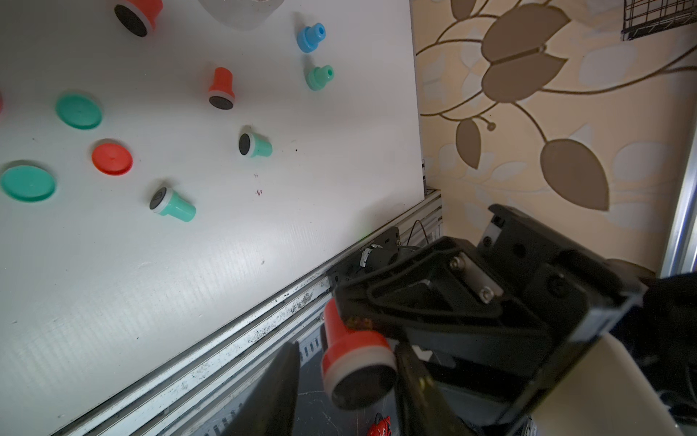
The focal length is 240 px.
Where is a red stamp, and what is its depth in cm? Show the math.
Position in the image: (350, 348)
Endpoints: (324, 353), (394, 357)
Span in the image = sqrt((394 - 324)^2 + (357 - 353)^2) = 70 px
Actual span: about 2.5 cm
Distance = focal length * actual span / span in the image = 240 * 2.5 / 70 = 8.6 cm
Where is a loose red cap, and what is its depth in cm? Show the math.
Position in the image: (112, 156)
Endpoints: (110, 175), (114, 143)
Span in the image = sqrt((114 - 110)^2 + (175 - 143)^2) = 32 px
Actual span: about 2.7 cm
Distance = focal length * actual span / span in the image = 240 * 2.7 / 32 = 20.2 cm
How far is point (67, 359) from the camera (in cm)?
21.4
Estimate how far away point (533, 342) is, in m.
0.102
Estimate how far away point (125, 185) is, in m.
0.227
